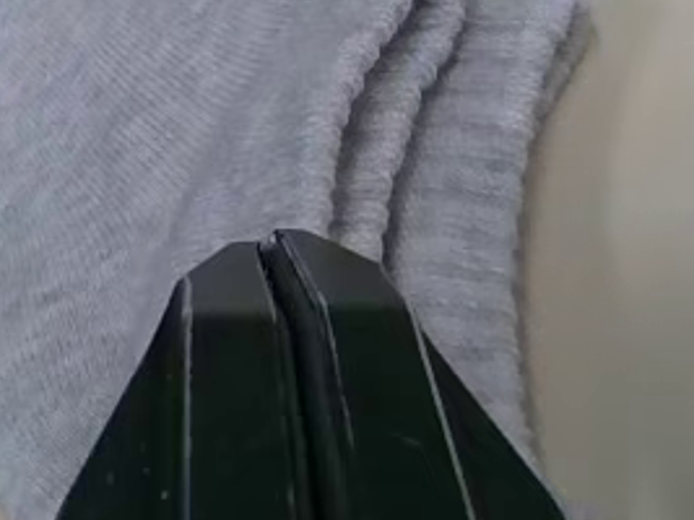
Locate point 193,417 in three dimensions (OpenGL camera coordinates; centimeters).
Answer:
(-1.0, -1.0, -6.6)

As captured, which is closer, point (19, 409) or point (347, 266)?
point (347, 266)

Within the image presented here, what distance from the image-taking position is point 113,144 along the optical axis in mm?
162

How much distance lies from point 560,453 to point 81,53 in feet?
0.347

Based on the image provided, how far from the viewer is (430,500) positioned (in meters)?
0.064

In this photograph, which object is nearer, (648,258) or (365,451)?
(365,451)

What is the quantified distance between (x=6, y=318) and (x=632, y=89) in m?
0.102

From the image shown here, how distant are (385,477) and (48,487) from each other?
0.328 ft

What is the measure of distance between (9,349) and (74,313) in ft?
0.046

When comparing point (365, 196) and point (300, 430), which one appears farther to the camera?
point (365, 196)

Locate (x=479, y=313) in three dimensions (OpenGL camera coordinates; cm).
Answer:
(1.5, -0.6, -12.5)

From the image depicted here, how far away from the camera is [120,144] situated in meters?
0.161

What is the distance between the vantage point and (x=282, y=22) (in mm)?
151

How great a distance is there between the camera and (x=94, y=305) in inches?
6.14

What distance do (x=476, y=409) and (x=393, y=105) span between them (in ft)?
0.213

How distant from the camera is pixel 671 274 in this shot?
0.395ft

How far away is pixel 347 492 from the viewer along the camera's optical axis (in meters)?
0.063

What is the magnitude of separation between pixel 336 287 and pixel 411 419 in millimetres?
14

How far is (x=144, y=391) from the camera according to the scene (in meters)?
0.072

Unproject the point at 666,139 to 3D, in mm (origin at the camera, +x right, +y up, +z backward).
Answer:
(37, 14, -124)

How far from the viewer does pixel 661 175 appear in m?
0.123
